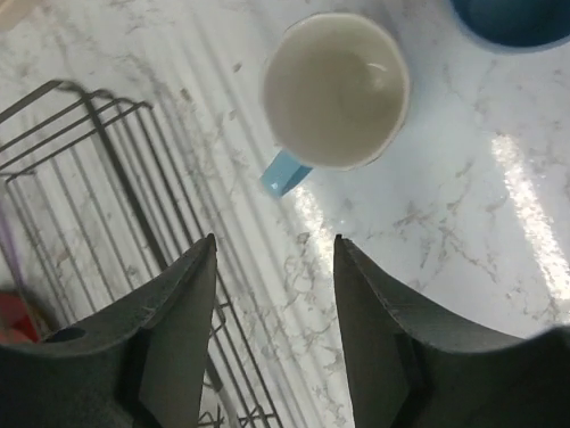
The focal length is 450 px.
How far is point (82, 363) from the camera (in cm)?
4.9
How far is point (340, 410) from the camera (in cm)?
39.6
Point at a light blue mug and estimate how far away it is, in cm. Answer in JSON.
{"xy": [325, 132], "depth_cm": 24.7}
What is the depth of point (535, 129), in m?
0.301
